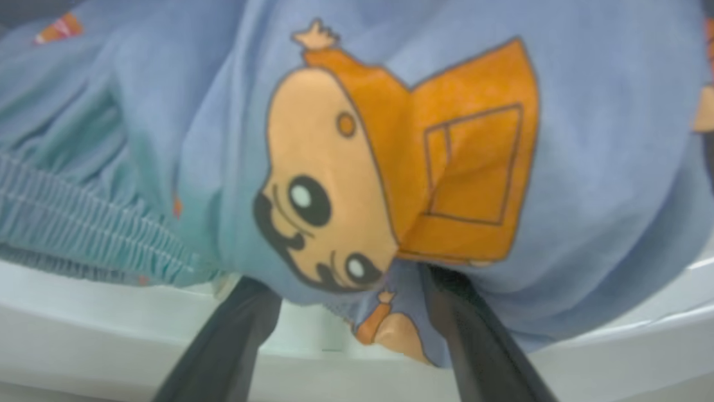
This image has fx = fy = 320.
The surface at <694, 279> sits 4.1 in from the camera.
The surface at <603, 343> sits 4.9 in from the camera.
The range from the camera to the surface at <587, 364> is 5.8 in.
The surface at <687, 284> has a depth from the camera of 4.1 in.
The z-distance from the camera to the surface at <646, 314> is 4.4 in.
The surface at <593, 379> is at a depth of 6.7 in.
